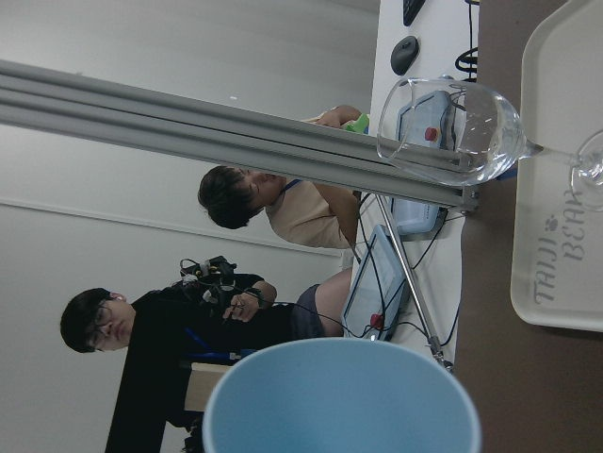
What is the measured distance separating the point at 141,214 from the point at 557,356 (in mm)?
2211

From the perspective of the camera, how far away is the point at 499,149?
326 mm

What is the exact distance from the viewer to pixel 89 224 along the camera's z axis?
90.55 inches

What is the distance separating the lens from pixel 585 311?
393 millimetres

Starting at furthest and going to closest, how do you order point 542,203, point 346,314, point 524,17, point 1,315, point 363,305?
point 1,315 > point 346,314 > point 363,305 > point 524,17 > point 542,203

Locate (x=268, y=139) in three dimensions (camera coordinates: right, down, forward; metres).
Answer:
(-0.038, -0.101, 0.493)

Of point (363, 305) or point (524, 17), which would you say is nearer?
point (524, 17)

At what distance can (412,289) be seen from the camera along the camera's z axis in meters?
0.931

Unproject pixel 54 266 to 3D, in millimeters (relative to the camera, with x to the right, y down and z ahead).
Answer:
(-1273, 193, 2247)

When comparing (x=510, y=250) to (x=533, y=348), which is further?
(x=510, y=250)

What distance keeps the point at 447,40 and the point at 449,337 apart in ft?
1.920

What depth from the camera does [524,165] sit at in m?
0.472

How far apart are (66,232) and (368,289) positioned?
1.823m

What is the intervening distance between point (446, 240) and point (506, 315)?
12.97 inches

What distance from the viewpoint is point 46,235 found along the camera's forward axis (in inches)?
89.21

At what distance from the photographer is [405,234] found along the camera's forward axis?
39.56 inches

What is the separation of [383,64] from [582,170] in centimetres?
96.5

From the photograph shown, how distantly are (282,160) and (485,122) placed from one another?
235mm

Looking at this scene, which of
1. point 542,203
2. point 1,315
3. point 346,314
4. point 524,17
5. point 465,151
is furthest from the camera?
point 1,315

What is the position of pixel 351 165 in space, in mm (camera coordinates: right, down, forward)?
(58, -74, 509)

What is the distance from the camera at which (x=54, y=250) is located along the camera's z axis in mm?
2259

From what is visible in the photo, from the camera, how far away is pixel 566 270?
0.414 metres

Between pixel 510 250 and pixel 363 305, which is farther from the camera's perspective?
pixel 363 305
